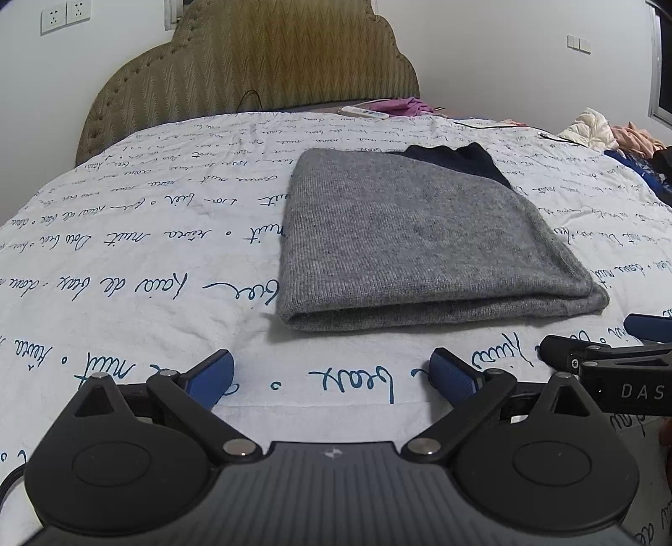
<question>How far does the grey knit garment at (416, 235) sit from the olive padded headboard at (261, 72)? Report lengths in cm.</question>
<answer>approximately 118 cm</answer>
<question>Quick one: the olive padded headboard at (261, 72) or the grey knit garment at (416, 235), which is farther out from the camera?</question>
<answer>the olive padded headboard</answer>
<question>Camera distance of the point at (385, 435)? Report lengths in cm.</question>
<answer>approximately 11 cm</answer>
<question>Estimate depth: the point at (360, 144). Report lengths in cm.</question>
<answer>approximately 46 cm</answer>
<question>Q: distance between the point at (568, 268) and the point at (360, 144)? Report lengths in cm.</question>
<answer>approximately 37 cm</answer>
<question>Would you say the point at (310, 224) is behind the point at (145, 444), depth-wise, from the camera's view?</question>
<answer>yes</answer>
